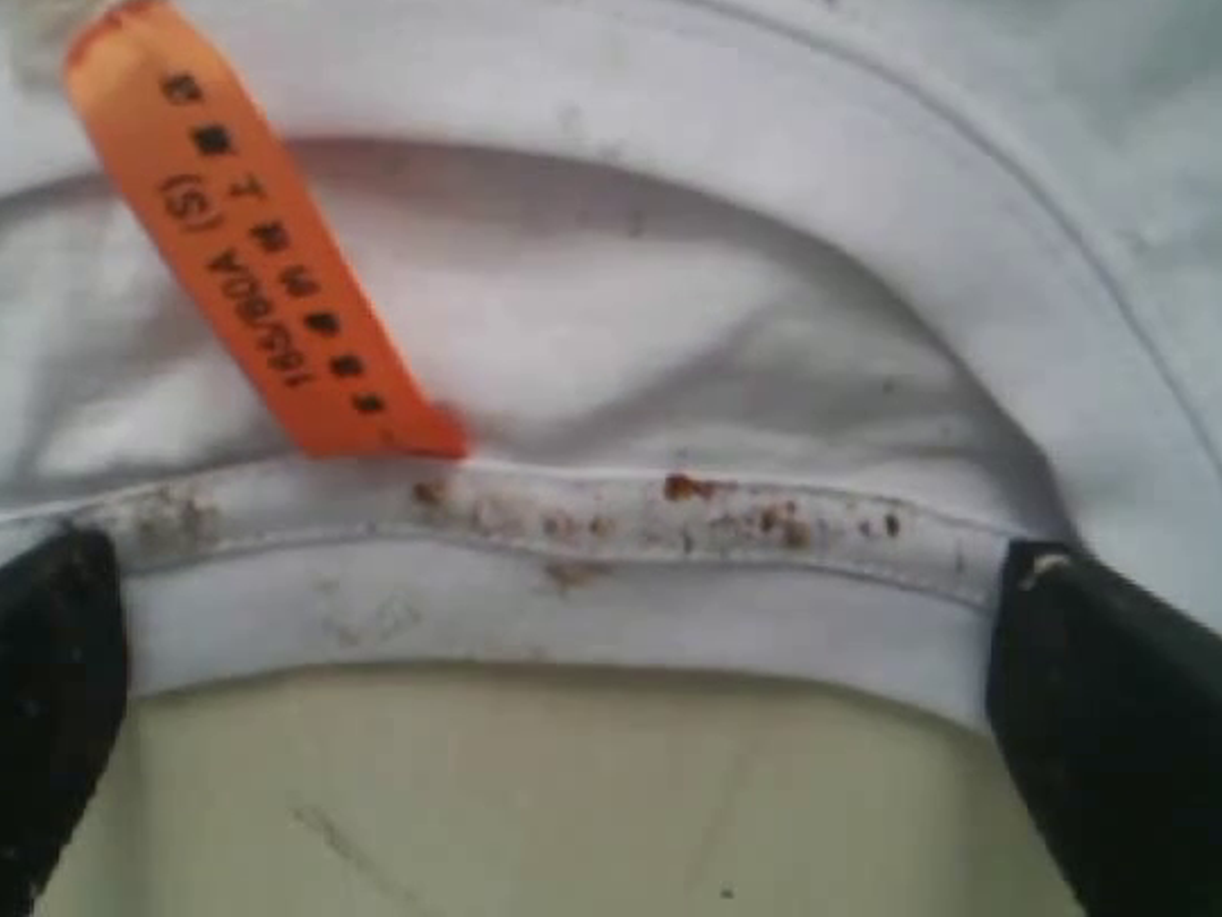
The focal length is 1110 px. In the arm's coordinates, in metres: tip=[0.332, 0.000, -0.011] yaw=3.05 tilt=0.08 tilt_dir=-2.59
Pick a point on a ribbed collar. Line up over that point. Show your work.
Ribbed collar: at (580, 589)
Going straight down, the gripper lands at: (565, 602)
Gap right in the picture: about 0.002 m
Gap up in the picture: about 0.001 m
Picture right, in the arm's axes = (cos(yaw), sin(yaw)) = (cos(3.05), sin(3.05)) = (-0.996, 0.091)
Picture up, in the arm's axes = (-sin(yaw), cos(yaw)) = (-0.091, -0.996)
Move = gap right * picture right + gap up * picture up = 0.002 * (-0.996, 0.091) + 0.001 * (-0.091, -0.996) = (-0.002, -0.001) m
Goal = tip + move = (0.332, 0.000) + (-0.002, -0.001) = (0.330, -0.001) m
Length of the move = sqrt((-0.002)^2 + (-0.001)^2) = 0.002 m
Lined up before the move (within 0.02 m)? 0.002 < 0.02, so yes
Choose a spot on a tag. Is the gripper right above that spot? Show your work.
Tag: at (252, 238)
Going straight down, the gripper lands at: (565, 602)
Gap right in the picture: about -0.029 m
Gap up in the picture: about 0.044 m
Picture right, in the arm's axes = (cos(yaw), sin(yaw)) = (cos(3.05), sin(3.05)) = (-0.996, 0.091)
Picture up, in the arm's axes = (-sin(yaw), cos(yaw)) = (-0.091, -0.996)
Move = gap right * picture right + gap up * picture up = -0.029 * (-0.996, 0.091) + 0.044 * (-0.091, -0.996) = (0.025, -0.046) m
Goal = tip + move = (0.332, 0.000) + (0.025, -0.046) = (0.357, -0.046) m
Length of the move = sqrt(0.025^2 + (-0.046)^2) = 0.052 m
Lined up (within 0.02 m)? 0.052 >= 0.02, so no
